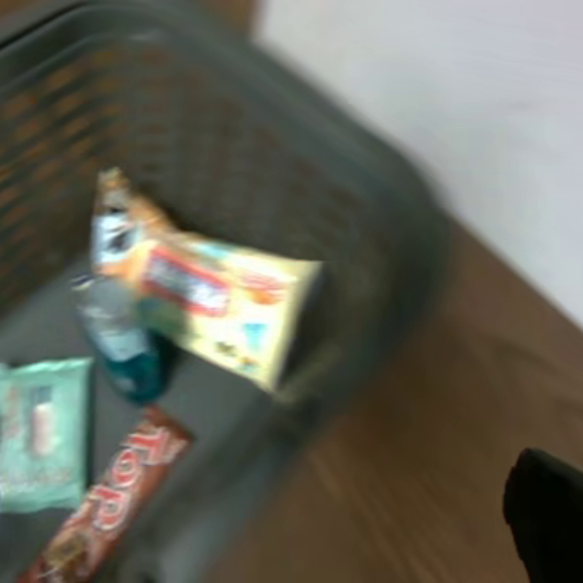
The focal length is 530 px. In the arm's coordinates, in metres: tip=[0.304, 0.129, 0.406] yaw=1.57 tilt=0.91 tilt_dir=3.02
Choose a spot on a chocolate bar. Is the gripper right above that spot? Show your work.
Chocolate bar: pixel (112, 496)
Spot straight below the gripper: (194, 515)
Offset right in the picture ≈ -0.055 m
Offset up in the picture ≈ 0.023 m
Picture right, in the arm's axes = (cos(yaw), sin(yaw)) = (cos(1.57), sin(1.57)) = (0.001, 1.000)
Picture up, in the arm's axes = (-sin(yaw), cos(yaw)) = (-1.000, 0.001)
Move = offset right * picture right + offset up * picture up = -0.055 * (0.001, 1.000) + 0.023 * (-1.000, 0.001) = (-0.023, -0.055) m
Target = tip + move = (0.304, 0.129) + (-0.023, -0.055) = (0.281, 0.074) m
Length of the move = sqrt((-0.023)^2 + (-0.055)^2) = 0.060 m
Lined up (within 0.02 m)? 0.060 >= 0.02, so no
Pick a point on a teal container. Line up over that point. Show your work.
Teal container: pixel (123, 352)
Spot straight below the gripper: (194, 515)
Offset right in the picture ≈ -0.050 m
Offset up in the picture ≈ 0.116 m
Picture right, in the arm's axes = (cos(yaw), sin(yaw)) = (cos(1.57), sin(1.57)) = (0.001, 1.000)
Picture up, in the arm's axes = (-sin(yaw), cos(yaw)) = (-1.000, 0.001)
Move = offset right * picture right + offset up * picture up = -0.050 * (0.001, 1.000) + 0.116 * (-1.000, 0.001) = (-0.116, -0.050) m
Target = tip + move = (0.304, 0.129) + (-0.116, -0.050) = (0.188, 0.079) m
Length of the move = sqrt((-0.116)^2 + (-0.050)^2) = 0.126 m
Already lined up (within 0.02 m)? 0.126 >= 0.02, so no
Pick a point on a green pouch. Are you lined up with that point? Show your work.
Green pouch: pixel (39, 429)
Spot straight below the gripper: (194, 515)
Offset right in the picture ≈ -0.119 m
Offset up in the picture ≈ 0.073 m
Picture right, in the arm's axes = (cos(yaw), sin(yaw)) = (cos(1.57), sin(1.57)) = (0.001, 1.000)
Picture up, in the arm's axes = (-sin(yaw), cos(yaw)) = (-1.000, 0.001)
Move = offset right * picture right + offset up * picture up = -0.119 * (0.001, 1.000) + 0.073 * (-1.000, 0.001) = (-0.073, -0.119) m
Target = tip + move = (0.304, 0.129) + (-0.073, -0.119) = (0.231, 0.010) m
Length of the move = sqrt((-0.073)^2 + (-0.119)^2) = 0.140 m
Lined up (within 0.02 m)? 0.140 >= 0.02, so no
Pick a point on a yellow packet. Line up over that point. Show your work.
Yellow packet: pixel (219, 308)
Spot straight below the gripper: (194, 515)
Offset right in the picture ≈ 0.024 m
Offset up in the picture ≈ 0.175 m
Picture right, in the arm's axes = (cos(yaw), sin(yaw)) = (cos(1.57), sin(1.57)) = (0.001, 1.000)
Picture up, in the arm's axes = (-sin(yaw), cos(yaw)) = (-1.000, 0.001)
Move = offset right * picture right + offset up * picture up = 0.024 * (0.001, 1.000) + 0.175 * (-1.000, 0.001) = (-0.175, 0.024) m
Target = tip + move = (0.304, 0.129) + (-0.175, 0.024) = (0.129, 0.153) m
Length of the move = sqrt((-0.175)^2 + 0.024^2) = 0.177 m
Already lined up (within 0.02 m)? 0.177 >= 0.02, so no
